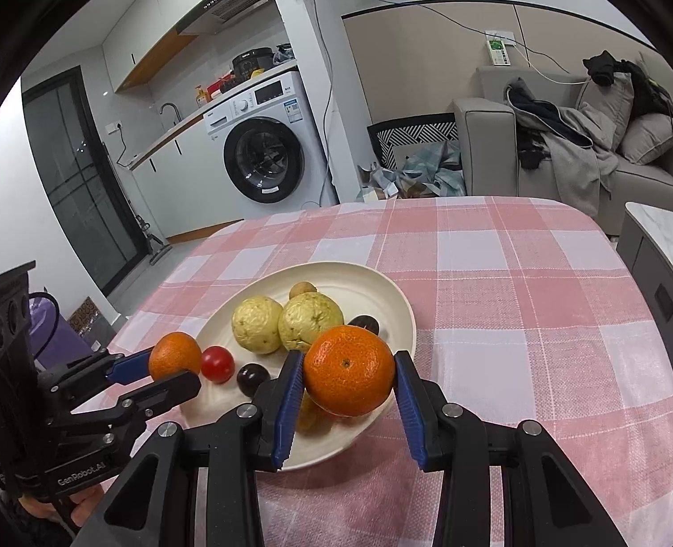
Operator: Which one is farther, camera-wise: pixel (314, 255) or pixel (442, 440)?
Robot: pixel (314, 255)
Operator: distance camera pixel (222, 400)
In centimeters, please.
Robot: around 19.1 cm
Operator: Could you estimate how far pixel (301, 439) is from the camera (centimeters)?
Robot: around 15.0 cm
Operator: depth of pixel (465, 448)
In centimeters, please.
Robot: around 5.6 cm
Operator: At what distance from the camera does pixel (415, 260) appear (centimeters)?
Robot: around 27.3 cm
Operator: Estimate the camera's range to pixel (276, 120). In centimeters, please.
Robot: around 111.2 cm
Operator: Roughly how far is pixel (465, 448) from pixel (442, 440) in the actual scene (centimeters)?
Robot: around 1.0 cm
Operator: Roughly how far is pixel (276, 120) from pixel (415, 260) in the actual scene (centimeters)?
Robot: around 115.7 cm
